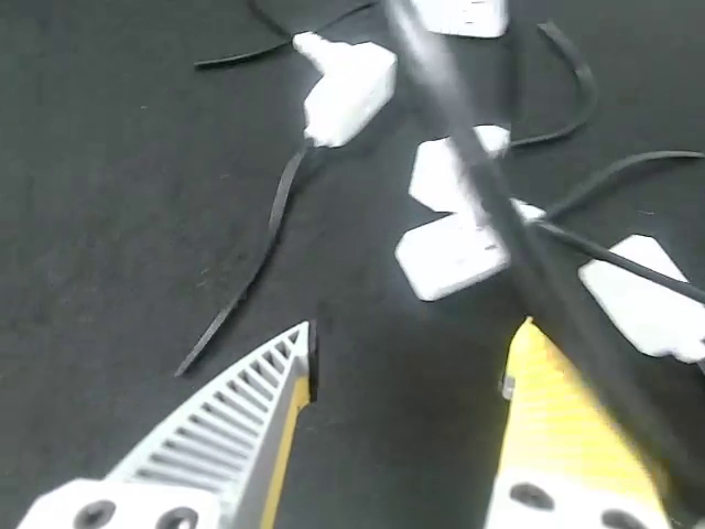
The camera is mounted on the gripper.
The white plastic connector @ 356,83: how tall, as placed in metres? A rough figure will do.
0.03 m
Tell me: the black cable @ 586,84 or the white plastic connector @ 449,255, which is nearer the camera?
The white plastic connector
